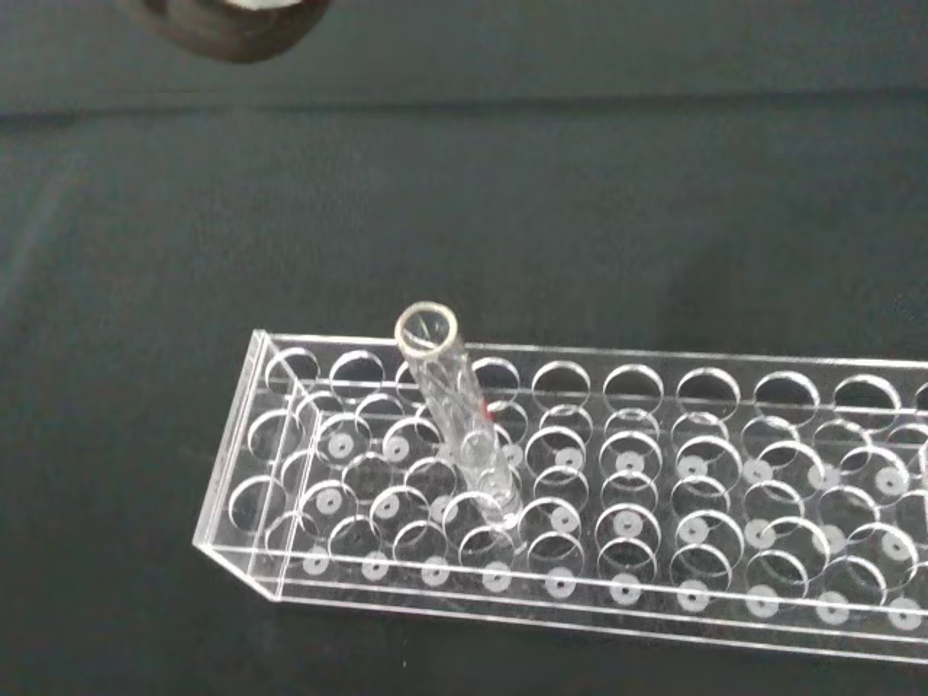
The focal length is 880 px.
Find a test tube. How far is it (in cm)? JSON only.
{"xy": [429, 341], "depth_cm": 22.9}
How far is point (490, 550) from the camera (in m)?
0.341
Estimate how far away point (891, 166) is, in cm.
41.2
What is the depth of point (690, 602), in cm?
32.3
